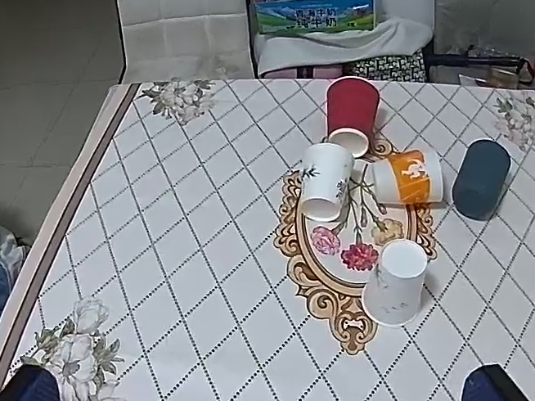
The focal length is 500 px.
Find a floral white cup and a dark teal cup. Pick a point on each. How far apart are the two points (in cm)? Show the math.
Floral white cup: pixel (325, 182), depth ≈ 65.1 cm
Dark teal cup: pixel (482, 180), depth ≈ 64.0 cm
Offset in the image plane ≈ 22.0 cm
Depth offset = 65.1 − 64.0 = 1.1 cm
Straight-line distance = √(offset in the image plane² + depth offset²) = √(22.0² + 1.1²) = 22.0 cm
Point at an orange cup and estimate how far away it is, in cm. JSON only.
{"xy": [411, 176], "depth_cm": 63.9}
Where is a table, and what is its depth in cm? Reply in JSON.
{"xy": [173, 305], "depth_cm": 60.3}
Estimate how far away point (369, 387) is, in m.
0.520
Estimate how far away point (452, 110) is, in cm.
83.2
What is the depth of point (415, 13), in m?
1.492
